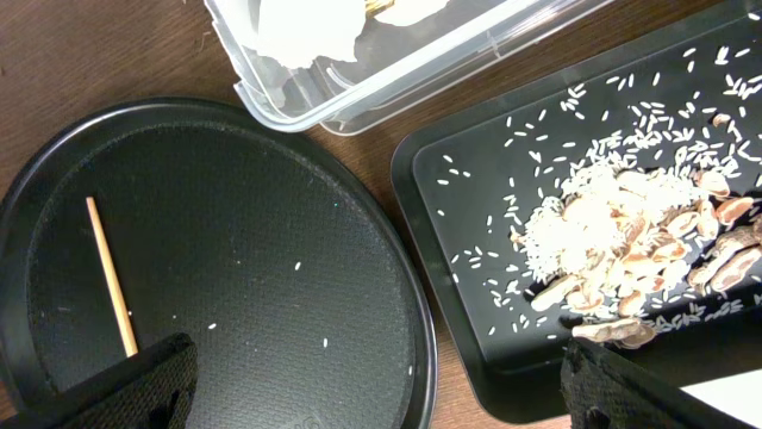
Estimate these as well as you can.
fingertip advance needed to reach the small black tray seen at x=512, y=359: 13 centimeters
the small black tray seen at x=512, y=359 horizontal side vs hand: right
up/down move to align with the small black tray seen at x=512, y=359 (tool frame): down by 13 centimeters
